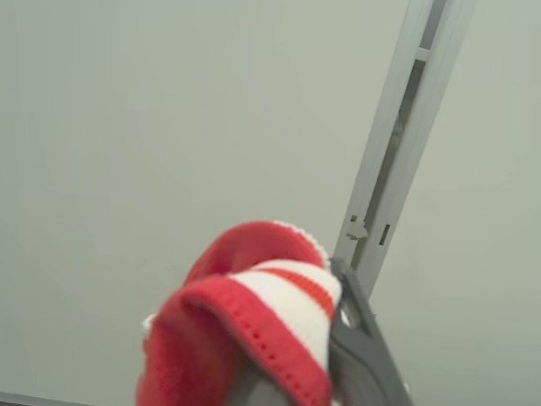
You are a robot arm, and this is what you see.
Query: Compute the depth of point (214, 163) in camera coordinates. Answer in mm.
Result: 647 mm
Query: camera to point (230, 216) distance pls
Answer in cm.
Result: 66.4 cm
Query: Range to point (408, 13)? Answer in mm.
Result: 606 mm
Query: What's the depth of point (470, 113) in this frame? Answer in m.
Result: 0.638 m
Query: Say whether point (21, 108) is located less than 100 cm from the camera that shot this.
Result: yes
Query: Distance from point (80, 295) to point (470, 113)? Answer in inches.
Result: 25.3 in
